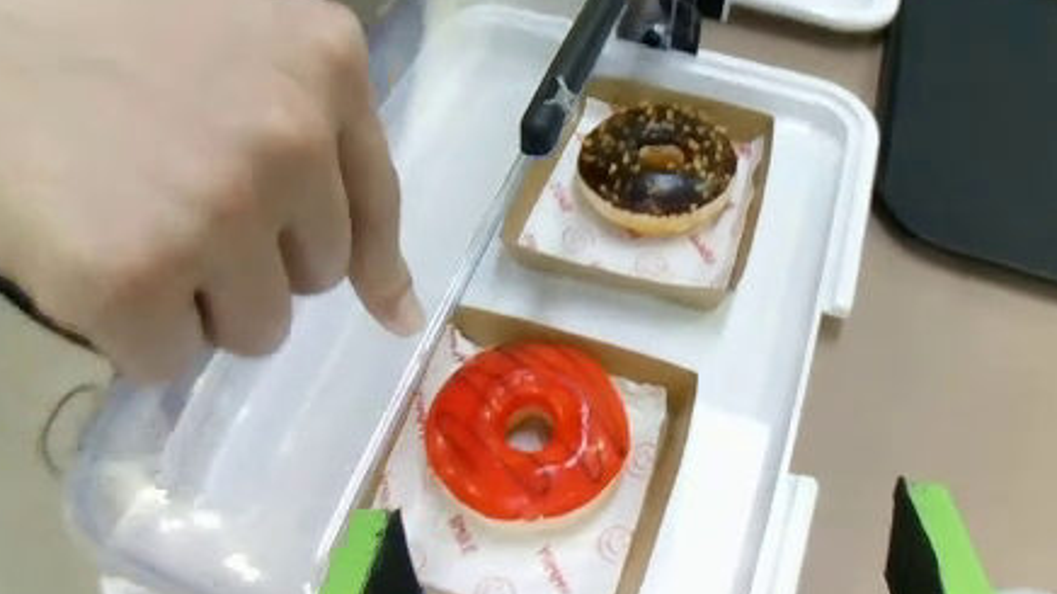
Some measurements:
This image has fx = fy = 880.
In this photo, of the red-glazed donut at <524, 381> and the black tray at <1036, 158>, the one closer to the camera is the red-glazed donut.
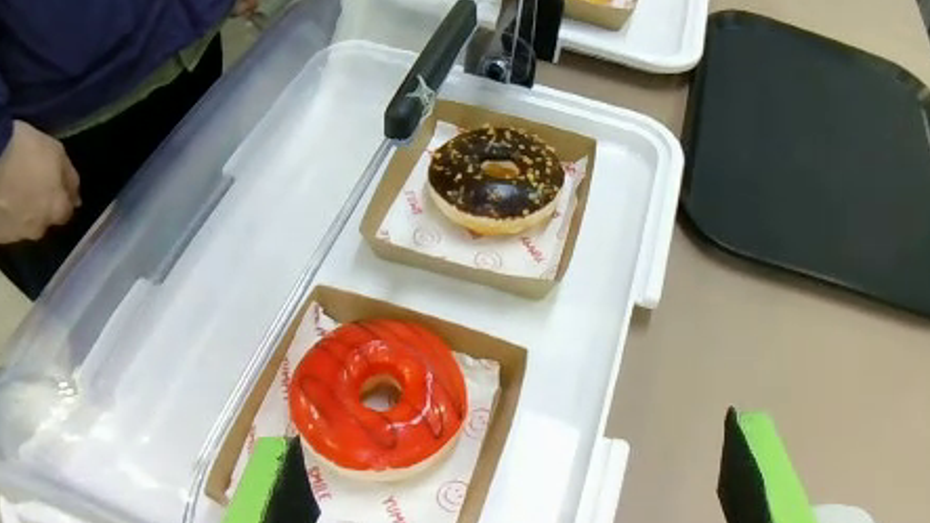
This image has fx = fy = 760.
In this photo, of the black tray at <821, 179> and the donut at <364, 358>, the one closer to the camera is the donut.
